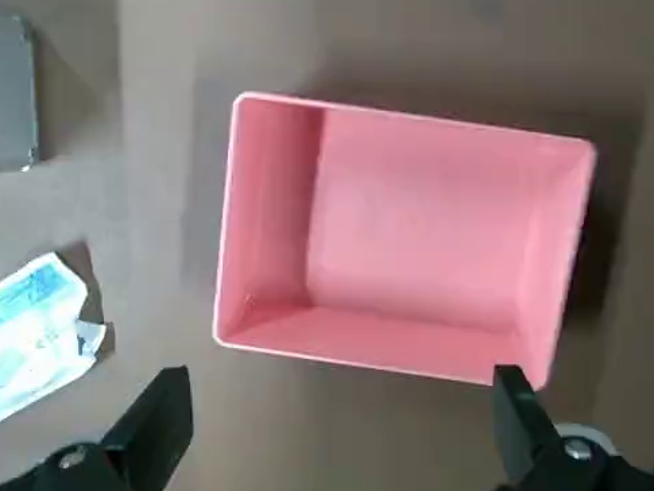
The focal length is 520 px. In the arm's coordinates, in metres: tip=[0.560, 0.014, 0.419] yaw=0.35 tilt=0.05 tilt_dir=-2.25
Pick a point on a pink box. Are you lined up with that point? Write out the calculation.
Pink box: pixel (395, 240)
Going straight down, the gripper lands at: (385, 184)
Gap right in the picture ~ 0.010 m
Gap up in the picture ~ -0.062 m
Picture right, in the arm's axes = (cos(yaw), sin(yaw)) = (cos(0.35), sin(0.35)) = (0.939, 0.343)
Picture up, in the arm's axes = (-sin(yaw), cos(yaw)) = (-0.343, 0.939)
Move = gap right * picture right + gap up * picture up = 0.010 * (0.939, 0.343) + (-0.062) * (-0.343, 0.939) = (0.031, -0.055) m
Target = tip + move = (0.560, 0.014) + (0.031, -0.055) = (0.591, -0.041) m
Length of the move = sqrt(0.031**2 + (-0.055)**2) = 0.063 m
Lined up (within 0.02 m)? 0.063 >= 0.02, so no
